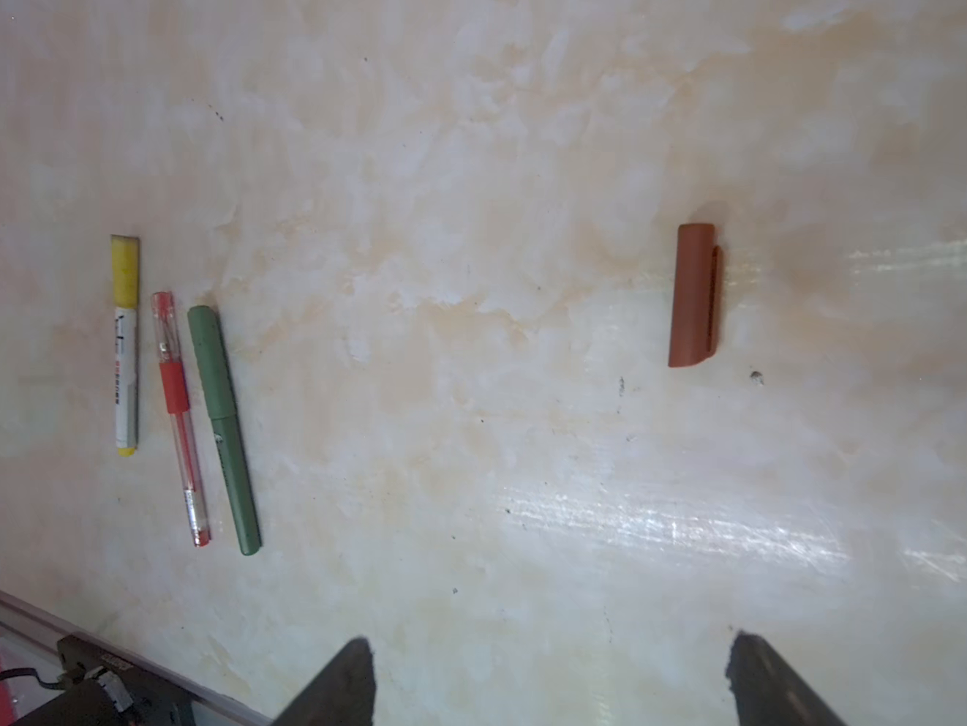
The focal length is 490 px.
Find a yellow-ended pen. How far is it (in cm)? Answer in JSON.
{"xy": [123, 244], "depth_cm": 28.8}
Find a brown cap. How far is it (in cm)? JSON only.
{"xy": [698, 252], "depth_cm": 15.0}
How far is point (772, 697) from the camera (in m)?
0.078
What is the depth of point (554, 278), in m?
0.182
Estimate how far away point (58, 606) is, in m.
0.461
